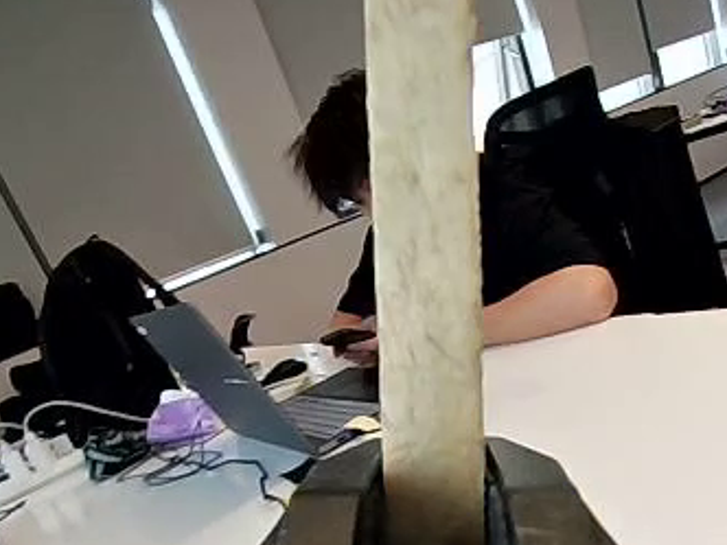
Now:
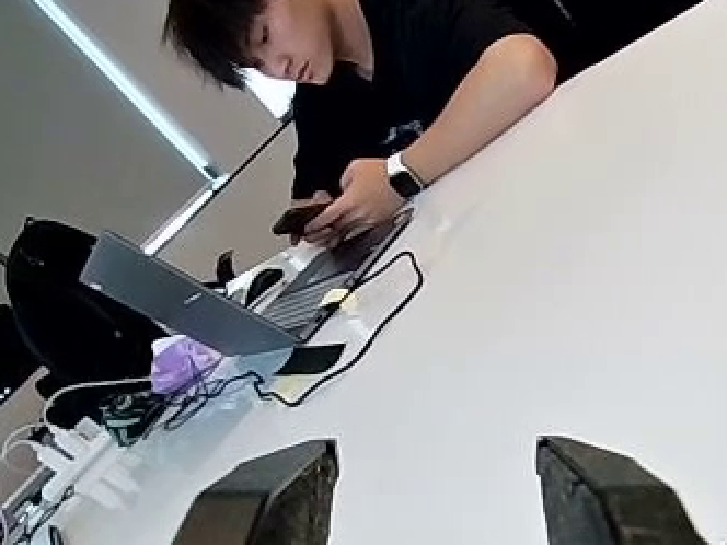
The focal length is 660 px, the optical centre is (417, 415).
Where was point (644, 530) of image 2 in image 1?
on the gripper
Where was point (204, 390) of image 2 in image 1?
[199, 458]
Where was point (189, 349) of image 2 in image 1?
[196, 409]
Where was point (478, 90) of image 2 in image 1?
[546, 293]
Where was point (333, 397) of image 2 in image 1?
hidden
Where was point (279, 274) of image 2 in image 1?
[301, 368]
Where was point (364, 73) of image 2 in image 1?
hidden
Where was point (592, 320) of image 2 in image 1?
out of view
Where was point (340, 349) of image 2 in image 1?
hidden
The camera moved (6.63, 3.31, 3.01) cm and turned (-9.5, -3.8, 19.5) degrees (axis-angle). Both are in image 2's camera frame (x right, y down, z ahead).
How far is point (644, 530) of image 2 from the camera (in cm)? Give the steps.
Same point in image 1: it moves with the camera, so can't triangulate
Depth ≈ 6.9 cm
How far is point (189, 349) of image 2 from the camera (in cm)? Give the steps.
Same point in image 1: (196, 409)
Lens distortion: small
Without the rotation = (196, 409) rotated by (9.5, 3.8, -19.5) degrees = (234, 368)
Shift in x = 234 - 189 = 45 px
Pixels from centre = 234 - 417 = -183 px
Depth = (focal length · move right - pixels from centre · move ahead) / shift = (660 · 6.63 - (-183) · 3.01) / 45 = (4375.8 - (-550.83)) / 45 = 4926.63 / 45 = 109.5 cm
